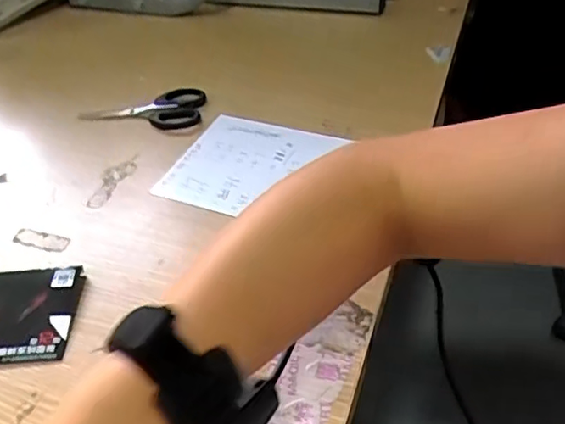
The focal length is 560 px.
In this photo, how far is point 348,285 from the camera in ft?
0.892

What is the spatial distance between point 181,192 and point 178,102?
140 mm

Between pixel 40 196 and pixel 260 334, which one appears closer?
pixel 260 334

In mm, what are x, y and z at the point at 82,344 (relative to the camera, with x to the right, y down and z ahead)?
(-137, 91, 387)

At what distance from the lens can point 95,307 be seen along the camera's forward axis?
0.413 meters

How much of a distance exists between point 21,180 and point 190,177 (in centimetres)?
16.2

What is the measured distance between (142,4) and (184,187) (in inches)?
16.49

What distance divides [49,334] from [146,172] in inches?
7.24

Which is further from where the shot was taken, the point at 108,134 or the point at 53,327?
the point at 108,134

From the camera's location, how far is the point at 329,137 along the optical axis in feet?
1.762

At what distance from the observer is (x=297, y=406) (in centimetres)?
34.1

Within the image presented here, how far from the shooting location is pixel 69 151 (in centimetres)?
55.2

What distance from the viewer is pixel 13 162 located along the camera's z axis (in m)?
0.546

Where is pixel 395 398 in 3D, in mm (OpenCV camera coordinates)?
(221, 365, 1102)

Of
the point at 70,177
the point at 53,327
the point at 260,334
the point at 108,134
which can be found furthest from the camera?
the point at 108,134

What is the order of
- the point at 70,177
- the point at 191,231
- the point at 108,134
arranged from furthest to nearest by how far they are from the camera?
the point at 108,134 → the point at 70,177 → the point at 191,231

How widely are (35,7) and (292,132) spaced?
1.667 feet

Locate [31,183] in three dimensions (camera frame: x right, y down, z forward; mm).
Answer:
(-232, -26, 522)

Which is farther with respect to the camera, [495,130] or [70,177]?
[70,177]

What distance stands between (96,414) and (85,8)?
756 mm

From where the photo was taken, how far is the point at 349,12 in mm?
761

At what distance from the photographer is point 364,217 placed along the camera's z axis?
256 mm

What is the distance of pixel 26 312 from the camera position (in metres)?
0.402
